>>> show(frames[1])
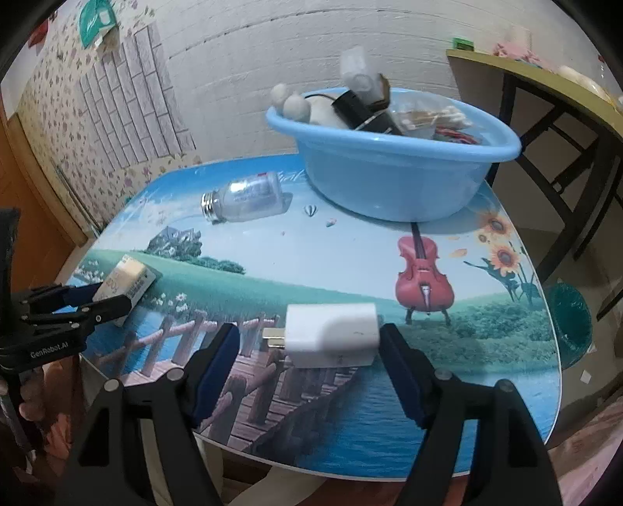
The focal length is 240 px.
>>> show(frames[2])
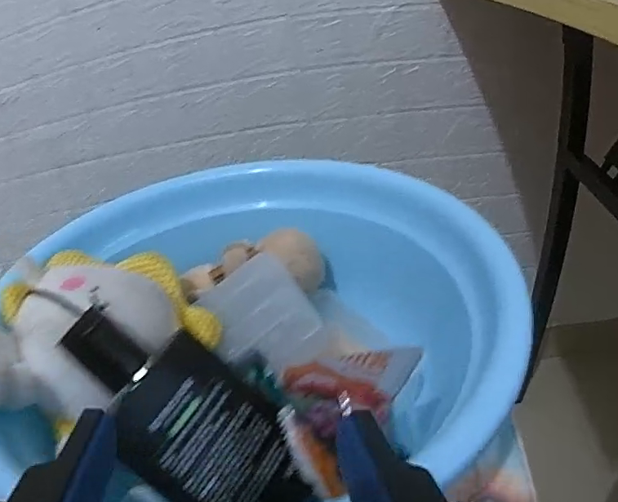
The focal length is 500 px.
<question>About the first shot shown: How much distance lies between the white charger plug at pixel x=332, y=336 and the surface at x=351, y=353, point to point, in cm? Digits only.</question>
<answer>1.6</answer>
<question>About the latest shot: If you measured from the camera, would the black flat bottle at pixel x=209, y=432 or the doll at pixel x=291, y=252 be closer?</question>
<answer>black flat bottle</answer>
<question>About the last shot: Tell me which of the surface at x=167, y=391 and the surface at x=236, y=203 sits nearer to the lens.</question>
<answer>surface at x=167, y=391</answer>
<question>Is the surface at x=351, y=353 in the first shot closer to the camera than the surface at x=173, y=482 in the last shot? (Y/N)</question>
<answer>Y</answer>
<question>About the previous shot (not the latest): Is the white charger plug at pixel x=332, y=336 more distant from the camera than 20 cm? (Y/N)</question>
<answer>N</answer>
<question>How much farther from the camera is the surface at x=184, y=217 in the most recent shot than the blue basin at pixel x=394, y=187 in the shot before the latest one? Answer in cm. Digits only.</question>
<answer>15.1</answer>
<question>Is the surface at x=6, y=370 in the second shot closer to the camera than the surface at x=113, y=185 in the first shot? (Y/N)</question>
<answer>Y</answer>
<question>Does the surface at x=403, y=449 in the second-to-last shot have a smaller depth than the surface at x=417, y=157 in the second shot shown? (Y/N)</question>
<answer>Y</answer>
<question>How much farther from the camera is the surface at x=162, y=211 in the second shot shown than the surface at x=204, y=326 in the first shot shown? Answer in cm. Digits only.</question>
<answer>14.6</answer>
